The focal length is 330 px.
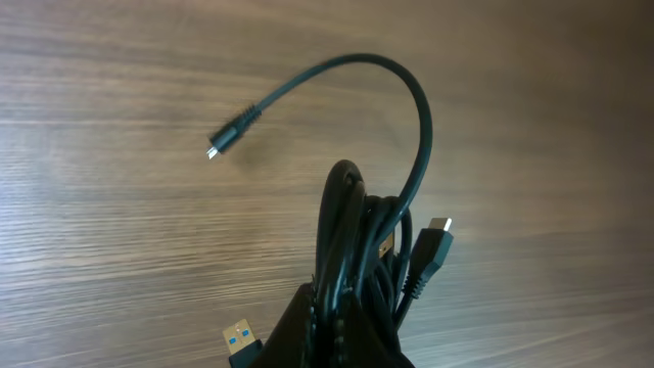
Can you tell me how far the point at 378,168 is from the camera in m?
0.316

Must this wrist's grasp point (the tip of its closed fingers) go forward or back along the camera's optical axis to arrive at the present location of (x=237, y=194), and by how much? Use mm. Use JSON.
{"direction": "forward", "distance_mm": 167}

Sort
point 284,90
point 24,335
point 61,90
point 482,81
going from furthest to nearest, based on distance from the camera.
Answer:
point 482,81 → point 284,90 → point 61,90 → point 24,335

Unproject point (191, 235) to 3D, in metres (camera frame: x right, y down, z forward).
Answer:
(-0.101, 0.038, 0.246)

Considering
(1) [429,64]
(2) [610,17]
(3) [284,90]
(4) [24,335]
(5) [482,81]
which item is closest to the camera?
(4) [24,335]

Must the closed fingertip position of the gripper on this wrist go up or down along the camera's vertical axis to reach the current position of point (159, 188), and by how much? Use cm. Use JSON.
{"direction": "up", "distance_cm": 3.1}

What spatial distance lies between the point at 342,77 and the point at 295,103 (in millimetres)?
56

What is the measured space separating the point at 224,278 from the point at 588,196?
47.0cm

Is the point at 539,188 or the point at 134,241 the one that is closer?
the point at 134,241

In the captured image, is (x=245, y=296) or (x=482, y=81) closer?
(x=245, y=296)

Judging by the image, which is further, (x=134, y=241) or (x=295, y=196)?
(x=295, y=196)

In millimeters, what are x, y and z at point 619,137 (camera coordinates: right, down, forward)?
(432, -70, 484)

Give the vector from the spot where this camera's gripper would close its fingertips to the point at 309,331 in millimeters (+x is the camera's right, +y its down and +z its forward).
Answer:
(-3, -4, -27)

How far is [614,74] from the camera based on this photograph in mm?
498

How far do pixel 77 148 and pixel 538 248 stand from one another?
0.464 meters

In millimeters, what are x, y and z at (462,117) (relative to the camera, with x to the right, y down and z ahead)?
(149, -75, 366)

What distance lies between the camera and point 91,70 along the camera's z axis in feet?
0.763

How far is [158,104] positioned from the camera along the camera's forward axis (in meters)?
0.247

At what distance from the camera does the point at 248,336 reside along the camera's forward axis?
254 mm

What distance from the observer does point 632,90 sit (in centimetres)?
51.2

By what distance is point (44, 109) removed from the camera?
0.219 meters

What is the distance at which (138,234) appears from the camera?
9.17 inches

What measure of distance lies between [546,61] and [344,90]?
31.0 centimetres

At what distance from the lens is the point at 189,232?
24.6 centimetres

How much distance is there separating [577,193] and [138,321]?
510 millimetres

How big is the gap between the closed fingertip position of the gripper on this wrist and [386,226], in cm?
3.7

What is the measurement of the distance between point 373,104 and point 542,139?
0.805ft
